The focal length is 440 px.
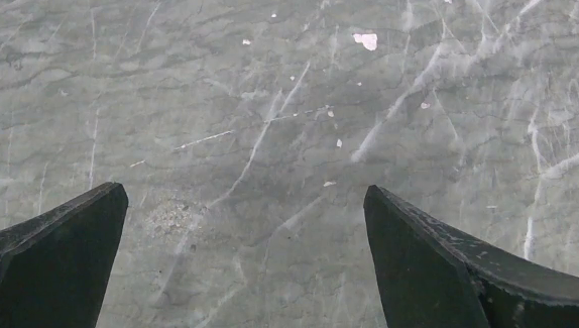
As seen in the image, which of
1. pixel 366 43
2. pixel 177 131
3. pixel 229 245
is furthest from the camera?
pixel 366 43

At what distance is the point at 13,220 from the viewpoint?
18.9 cm

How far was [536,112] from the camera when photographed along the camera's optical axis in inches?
8.39

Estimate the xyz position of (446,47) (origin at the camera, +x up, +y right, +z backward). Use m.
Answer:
(0.060, 0.081, -0.227)

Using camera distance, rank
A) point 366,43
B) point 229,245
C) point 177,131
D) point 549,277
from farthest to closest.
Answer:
point 366,43 > point 177,131 > point 229,245 > point 549,277

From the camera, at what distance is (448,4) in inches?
9.40

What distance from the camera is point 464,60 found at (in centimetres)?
22.5

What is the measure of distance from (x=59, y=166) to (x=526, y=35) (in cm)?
24.4

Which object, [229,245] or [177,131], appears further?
[177,131]

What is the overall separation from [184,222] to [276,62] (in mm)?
94

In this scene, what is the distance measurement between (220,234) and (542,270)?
13.1 cm

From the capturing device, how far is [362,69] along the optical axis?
222mm

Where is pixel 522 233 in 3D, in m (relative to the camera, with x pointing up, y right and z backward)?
(-0.029, 0.098, -0.190)

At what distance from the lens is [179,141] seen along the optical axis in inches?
8.09

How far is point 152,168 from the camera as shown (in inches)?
7.88

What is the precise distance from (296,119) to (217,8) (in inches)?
3.26

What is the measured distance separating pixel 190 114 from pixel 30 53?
100 millimetres

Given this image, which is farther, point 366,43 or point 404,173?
point 366,43

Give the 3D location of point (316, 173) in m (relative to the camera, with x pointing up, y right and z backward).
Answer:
(-0.004, 0.012, -0.200)

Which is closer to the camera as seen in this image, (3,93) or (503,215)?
(503,215)

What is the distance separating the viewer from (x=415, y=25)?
233 mm

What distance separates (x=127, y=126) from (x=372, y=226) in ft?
0.43

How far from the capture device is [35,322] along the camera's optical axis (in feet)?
0.30
